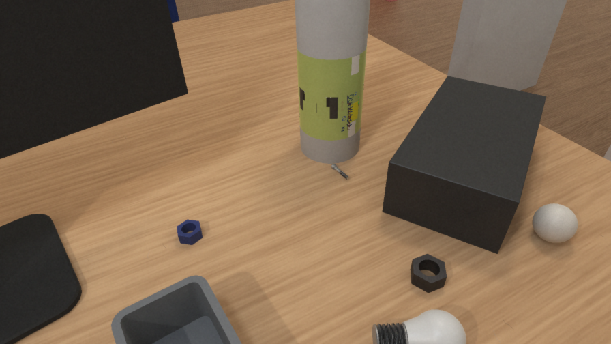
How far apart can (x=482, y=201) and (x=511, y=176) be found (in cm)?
4.3

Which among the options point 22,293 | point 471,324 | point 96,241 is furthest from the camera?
point 96,241

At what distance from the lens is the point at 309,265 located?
0.435 m

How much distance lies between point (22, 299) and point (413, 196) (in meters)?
0.418

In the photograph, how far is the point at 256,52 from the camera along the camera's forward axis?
2.891 ft

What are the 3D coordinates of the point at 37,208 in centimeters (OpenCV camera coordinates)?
(-34.3, 4.7, 51.5)

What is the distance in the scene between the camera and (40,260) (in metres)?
0.437

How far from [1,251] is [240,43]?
641mm

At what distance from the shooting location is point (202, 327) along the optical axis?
379 mm

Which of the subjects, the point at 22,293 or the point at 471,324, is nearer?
the point at 471,324

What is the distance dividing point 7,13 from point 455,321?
0.438m

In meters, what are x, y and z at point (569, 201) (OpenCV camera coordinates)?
(0.328, 0.036, 0.502)

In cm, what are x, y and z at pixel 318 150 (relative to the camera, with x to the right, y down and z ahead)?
(1.8, -3.0, 56.2)

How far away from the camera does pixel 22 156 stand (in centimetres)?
60.3

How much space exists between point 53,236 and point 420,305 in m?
0.412

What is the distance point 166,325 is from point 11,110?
23.3 cm

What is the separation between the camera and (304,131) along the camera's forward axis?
0.561 meters

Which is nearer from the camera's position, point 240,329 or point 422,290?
point 240,329

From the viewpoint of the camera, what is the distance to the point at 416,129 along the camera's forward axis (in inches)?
19.40

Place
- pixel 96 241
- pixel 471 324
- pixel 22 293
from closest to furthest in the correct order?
pixel 471 324
pixel 22 293
pixel 96 241

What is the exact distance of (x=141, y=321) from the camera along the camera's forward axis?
34.5 cm

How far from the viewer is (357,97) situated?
523 millimetres
